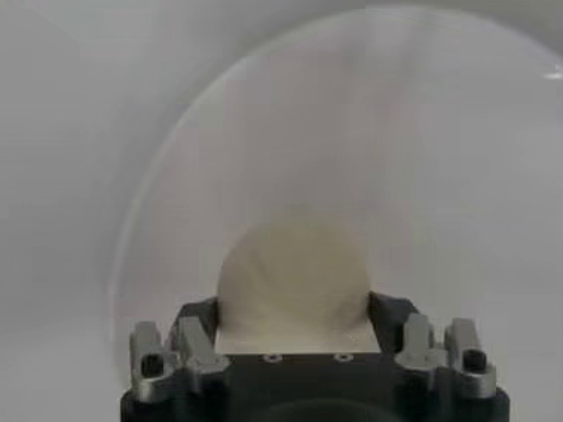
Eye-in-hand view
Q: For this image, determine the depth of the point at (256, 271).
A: 0.232m
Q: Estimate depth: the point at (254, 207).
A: 0.273m
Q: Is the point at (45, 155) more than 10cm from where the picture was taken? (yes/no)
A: yes
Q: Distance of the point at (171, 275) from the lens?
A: 0.262m
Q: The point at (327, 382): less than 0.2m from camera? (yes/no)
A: yes
